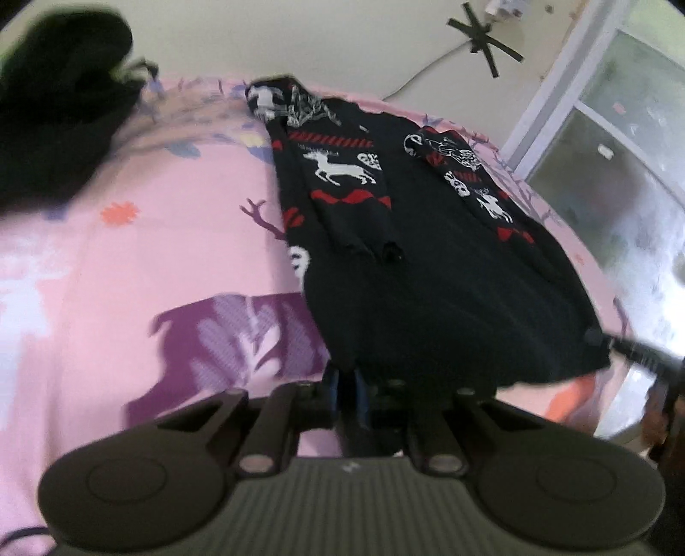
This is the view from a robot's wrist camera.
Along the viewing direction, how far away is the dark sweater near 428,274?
That's 247 millimetres.
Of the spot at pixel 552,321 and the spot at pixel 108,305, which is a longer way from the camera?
The spot at pixel 552,321, I'd say.
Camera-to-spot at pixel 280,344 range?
Roughly 168 millimetres from the viewpoint.
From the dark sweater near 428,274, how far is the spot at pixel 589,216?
I get 620 millimetres.
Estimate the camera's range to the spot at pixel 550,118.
Its depth is about 587 millimetres.
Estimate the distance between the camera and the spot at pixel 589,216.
Maybe 576 millimetres.
